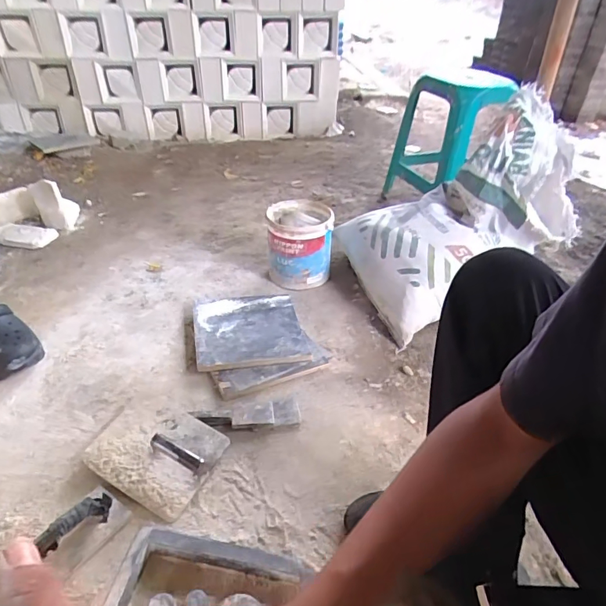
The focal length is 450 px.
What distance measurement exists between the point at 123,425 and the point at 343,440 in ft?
1.328

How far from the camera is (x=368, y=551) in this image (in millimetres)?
347

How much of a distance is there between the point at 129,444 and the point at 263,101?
1.799 meters

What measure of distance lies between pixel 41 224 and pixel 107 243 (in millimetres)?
234

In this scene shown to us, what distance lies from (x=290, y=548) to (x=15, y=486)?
0.465m

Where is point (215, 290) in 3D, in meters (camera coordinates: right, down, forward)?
(-0.233, -0.033, 1.200)

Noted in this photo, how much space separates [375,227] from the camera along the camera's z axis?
1175mm

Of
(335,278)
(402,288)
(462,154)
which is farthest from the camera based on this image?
(462,154)

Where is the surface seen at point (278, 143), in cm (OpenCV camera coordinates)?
(-12.1, -80.1, 225.1)

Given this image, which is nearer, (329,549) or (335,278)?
(329,549)

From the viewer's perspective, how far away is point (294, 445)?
83.1 centimetres

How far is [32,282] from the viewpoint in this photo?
116.4cm

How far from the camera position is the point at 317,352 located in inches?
40.29

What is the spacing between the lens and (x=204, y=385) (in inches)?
36.41

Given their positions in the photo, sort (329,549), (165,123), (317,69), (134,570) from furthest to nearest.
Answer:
(317,69) → (165,123) → (329,549) → (134,570)

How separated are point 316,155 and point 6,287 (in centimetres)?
142.9

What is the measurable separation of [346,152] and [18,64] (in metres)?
1.408

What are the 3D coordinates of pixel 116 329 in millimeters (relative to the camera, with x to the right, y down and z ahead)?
(-424, 62, 1025)

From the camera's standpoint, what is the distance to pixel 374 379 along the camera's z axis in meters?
0.988

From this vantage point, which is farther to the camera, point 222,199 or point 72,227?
point 222,199

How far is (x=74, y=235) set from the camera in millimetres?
1331

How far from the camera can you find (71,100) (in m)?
1.824

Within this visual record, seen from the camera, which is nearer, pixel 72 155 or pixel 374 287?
pixel 374 287
